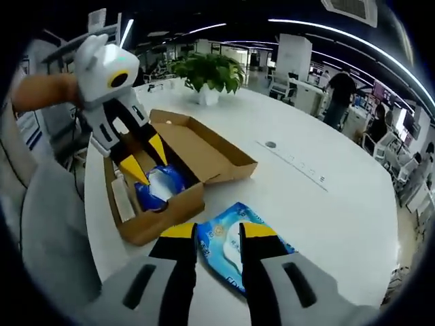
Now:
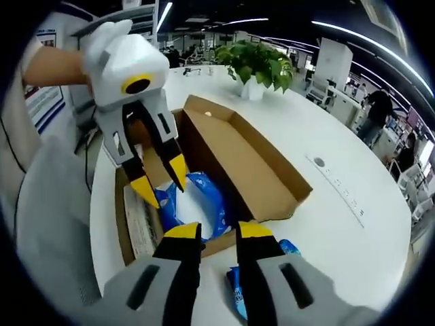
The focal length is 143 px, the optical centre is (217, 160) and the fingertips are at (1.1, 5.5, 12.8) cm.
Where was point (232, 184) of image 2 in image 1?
[188, 168]
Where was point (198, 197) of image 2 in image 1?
[165, 180]
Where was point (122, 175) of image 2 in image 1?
[108, 170]
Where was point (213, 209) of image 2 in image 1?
[175, 186]
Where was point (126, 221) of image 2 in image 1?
[115, 203]
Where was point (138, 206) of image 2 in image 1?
[123, 192]
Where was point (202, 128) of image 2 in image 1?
[164, 134]
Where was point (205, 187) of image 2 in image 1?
[169, 173]
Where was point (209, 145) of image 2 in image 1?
[170, 146]
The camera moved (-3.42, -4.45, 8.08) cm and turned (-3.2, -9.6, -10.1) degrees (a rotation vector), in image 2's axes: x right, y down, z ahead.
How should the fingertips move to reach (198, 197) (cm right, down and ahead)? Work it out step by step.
In image 1: (165, 180)
Lens distortion: small
Corrected for the turn = (165, 180) rotated by (3.2, 9.6, 10.1) degrees = (189, 164)
Parallax in y = 164 - 197 = -33 px
Pixels from centre = 164 - 160 = 4 px
Depth = (focal length * move down - pixels from centre * move ahead) / parallax = (143 * (-4.45) - 4 * 8.08) / (-33) = (-636.35 - 32.32) / (-33) = -668.67 / (-33) = 20.3 cm
Right of the camera = (x - centre x) * depth / focal length = (198 - 217) * 20.3 / 143 = -2.7 cm
Down from the camera = (y - centre y) * depth / focal length = (197 - 160) * 20.3 / 143 = 5.3 cm
From the fingertips = (right, down, depth) - fingertips = (-2.7, 5.3, 20.3) - (1.1, 5.5, 12.8) = (-3.8, -0.2, 7.5) cm
Would the fingertips close on that exact spot? no
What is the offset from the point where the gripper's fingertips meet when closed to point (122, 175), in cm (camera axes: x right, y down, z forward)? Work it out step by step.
In image 1: (108, 170)
Lens distortion: too large to triangulate
Depth by eye ~ 19.6 cm
Right of the camera ~ -15.7 cm
Down from the camera ~ 2.5 cm
From the fingertips = (right, down, depth) - fingertips = (-15.7, 2.5, 19.6) - (1.1, 5.5, 12.8) = (-16.8, -3.0, 6.8) cm
Would the fingertips close on that exact spot? no
